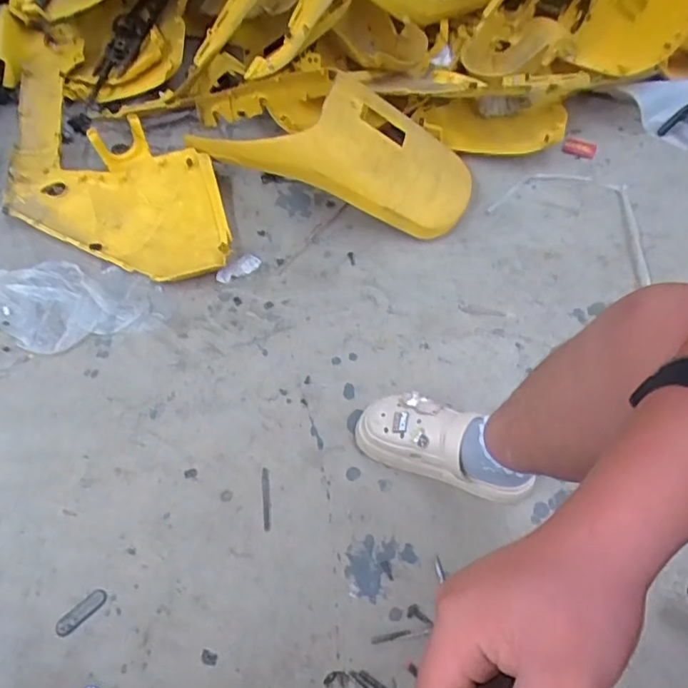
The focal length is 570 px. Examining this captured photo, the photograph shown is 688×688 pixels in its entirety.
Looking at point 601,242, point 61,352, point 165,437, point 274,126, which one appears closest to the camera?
point 165,437

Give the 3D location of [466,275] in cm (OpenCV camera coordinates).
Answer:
(23.4, -13.1, 108.0)

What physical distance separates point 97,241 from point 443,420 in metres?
0.778

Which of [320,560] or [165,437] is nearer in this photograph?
[320,560]

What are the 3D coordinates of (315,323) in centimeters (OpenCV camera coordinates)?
(-5.0, -3.6, 100.8)

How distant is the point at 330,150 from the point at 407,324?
0.342 m

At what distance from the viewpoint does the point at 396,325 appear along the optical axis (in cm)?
100.4

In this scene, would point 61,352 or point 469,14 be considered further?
point 469,14

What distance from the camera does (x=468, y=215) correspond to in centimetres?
115.8

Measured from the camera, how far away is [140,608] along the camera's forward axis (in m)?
0.765

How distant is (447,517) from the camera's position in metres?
0.821

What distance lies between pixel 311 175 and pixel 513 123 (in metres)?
0.555

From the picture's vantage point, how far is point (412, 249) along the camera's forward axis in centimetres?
111.3

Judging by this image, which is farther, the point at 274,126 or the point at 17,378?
the point at 274,126

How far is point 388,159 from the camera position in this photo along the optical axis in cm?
104.7

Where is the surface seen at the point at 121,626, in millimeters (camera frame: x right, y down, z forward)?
(-295, 376, 751)

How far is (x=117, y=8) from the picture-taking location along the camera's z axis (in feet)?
4.901

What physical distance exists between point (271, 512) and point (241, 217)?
0.611m

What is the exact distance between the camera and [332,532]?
810 millimetres

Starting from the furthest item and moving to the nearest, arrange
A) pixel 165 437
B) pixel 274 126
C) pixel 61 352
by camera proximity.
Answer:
pixel 274 126 → pixel 61 352 → pixel 165 437

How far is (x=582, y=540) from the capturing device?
0.830ft

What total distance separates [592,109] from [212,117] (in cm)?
90.3

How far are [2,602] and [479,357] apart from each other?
80.1 cm
